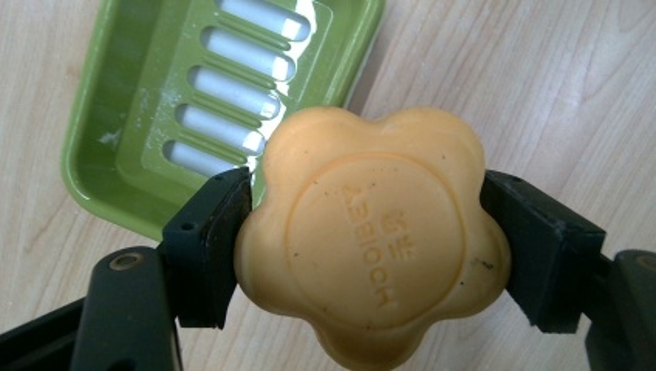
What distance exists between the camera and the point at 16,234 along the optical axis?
0.173 m

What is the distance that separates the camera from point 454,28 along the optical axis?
0.482 feet

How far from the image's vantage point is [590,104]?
0.149 m

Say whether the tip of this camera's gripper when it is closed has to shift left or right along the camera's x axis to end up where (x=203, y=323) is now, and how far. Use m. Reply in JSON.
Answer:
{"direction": "left", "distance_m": 0.035}

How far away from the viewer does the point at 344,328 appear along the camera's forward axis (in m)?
0.065

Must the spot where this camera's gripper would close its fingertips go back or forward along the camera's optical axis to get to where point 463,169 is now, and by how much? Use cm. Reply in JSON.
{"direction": "back", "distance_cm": 4.4}

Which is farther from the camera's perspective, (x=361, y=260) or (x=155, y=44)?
(x=155, y=44)

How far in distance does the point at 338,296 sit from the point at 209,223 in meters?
0.030

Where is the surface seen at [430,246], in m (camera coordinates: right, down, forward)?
(0.020, 0.012, 0.065)

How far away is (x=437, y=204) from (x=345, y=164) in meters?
0.019

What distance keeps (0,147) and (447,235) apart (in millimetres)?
213

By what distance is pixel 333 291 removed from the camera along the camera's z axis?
0.064 m

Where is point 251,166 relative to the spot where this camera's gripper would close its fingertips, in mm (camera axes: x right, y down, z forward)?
(-45, -11, 41)

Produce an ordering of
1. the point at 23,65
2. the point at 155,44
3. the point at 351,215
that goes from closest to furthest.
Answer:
the point at 351,215 < the point at 155,44 < the point at 23,65

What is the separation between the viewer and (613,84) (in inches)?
5.79

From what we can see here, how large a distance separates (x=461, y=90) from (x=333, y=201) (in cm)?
11.5

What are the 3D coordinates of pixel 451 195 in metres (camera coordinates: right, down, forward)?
(0.024, 0.002, 0.066)

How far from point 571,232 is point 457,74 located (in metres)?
0.107

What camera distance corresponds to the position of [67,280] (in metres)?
0.177

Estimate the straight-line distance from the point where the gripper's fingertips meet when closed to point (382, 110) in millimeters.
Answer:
58

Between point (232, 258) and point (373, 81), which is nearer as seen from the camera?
point (232, 258)

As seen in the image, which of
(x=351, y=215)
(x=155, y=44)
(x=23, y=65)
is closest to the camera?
(x=351, y=215)

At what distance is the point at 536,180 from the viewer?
15.5cm

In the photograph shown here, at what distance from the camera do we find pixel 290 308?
6.7 centimetres

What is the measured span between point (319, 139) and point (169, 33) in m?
0.112

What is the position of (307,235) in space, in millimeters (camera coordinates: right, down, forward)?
(-4, 9, 64)

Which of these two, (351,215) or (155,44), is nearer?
(351,215)
